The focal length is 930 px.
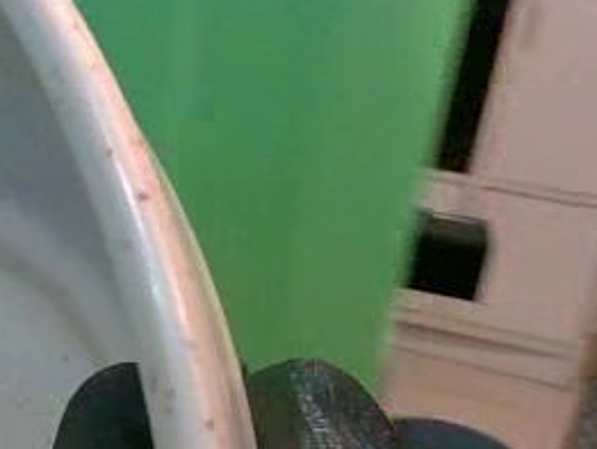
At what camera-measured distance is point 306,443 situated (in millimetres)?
72

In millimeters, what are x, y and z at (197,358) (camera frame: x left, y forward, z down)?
(7, 59, 9)

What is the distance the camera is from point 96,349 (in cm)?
11.0

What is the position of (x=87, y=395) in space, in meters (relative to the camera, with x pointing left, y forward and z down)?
(0.019, 0.080, 0.015)

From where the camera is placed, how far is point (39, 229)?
0.112 meters

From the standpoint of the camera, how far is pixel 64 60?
0.204 feet

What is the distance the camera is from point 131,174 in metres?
0.061

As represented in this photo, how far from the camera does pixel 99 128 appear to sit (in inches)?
2.40

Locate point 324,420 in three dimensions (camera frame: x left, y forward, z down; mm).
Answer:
(-2, 75, 16)

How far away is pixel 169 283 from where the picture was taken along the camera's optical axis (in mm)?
60

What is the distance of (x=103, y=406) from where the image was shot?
0.250 ft

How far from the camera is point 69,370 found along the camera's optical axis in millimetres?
113
